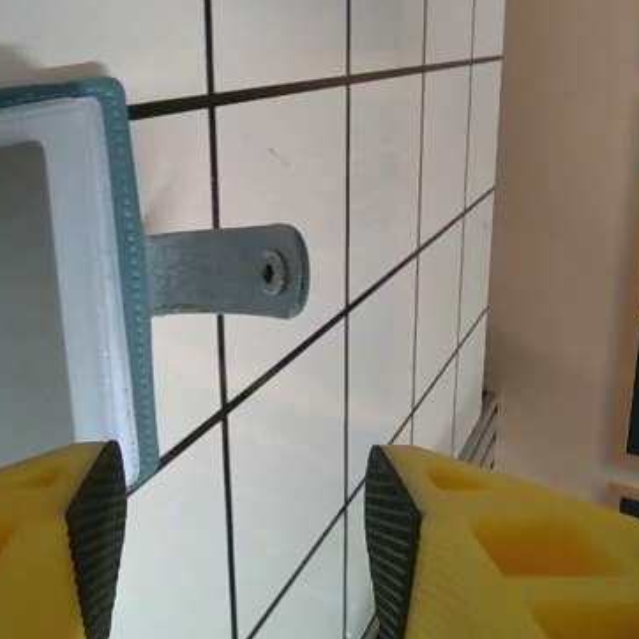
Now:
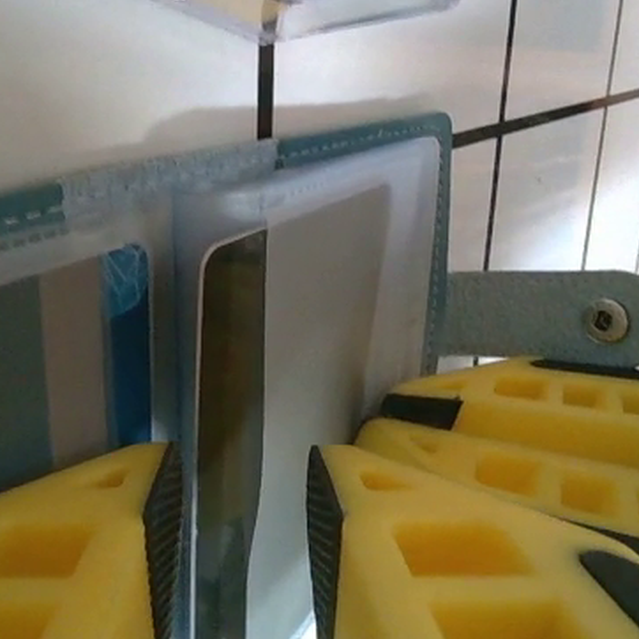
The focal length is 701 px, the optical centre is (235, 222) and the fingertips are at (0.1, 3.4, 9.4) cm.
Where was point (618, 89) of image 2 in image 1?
[361, 69]
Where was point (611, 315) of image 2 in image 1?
[273, 266]
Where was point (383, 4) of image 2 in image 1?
out of view
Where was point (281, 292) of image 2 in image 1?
out of view
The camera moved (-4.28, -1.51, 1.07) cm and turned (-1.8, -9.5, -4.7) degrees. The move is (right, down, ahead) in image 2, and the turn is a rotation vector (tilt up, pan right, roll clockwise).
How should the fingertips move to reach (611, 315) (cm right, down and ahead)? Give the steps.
In image 1: (273, 266)
Lens distortion: small
Without the rotation = (273, 266) rotated by (1.8, 9.5, 4.7) degrees = (389, 253)
Disparity in x = 389 - 611 = -222 px
Pixels from centre = 389 - 235 = 154 px
Depth = (focal length * move right - pixels from centre * move ahead) / disparity = (701 * (-4.28) - 154 * 1.07) / (-222) = (-3000.28 - 164.78) / (-222) = -3165.06 / (-222) = 14.3 cm
Right of the camera = (x - centre x) * depth / focal length = (611 - 235) * 14.3 / 701 = 7.7 cm
Down from the camera = (y - centre y) * depth / focal length = (315 - 222) * 14.3 / 701 = 1.9 cm
From the fingertips = (right, down, depth) - fingertips = (7.7, 1.9, 14.3) - (0.1, 3.4, 9.4) = (7.6, -1.5, 4.9) cm
Would the fingertips close on that exact spot? no
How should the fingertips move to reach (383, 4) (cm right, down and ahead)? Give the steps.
In image 1: out of view, so can't triangulate
Depth ≈ 9.7 cm
Right of the camera = (x - centre x) * depth / focal length = (383 - 235) * 9.7 / 701 = 2.0 cm
Down from the camera = (y - centre y) * depth / focal length = (4 - 222) * 9.7 / 701 = -3.0 cm
From the fingertips = (right, down, depth) - fingertips = (2.0, -3.0, 9.7) - (0.1, 3.4, 9.4) = (1.9, -6.4, 0.3) cm
Would the fingertips close on that exact spot? no
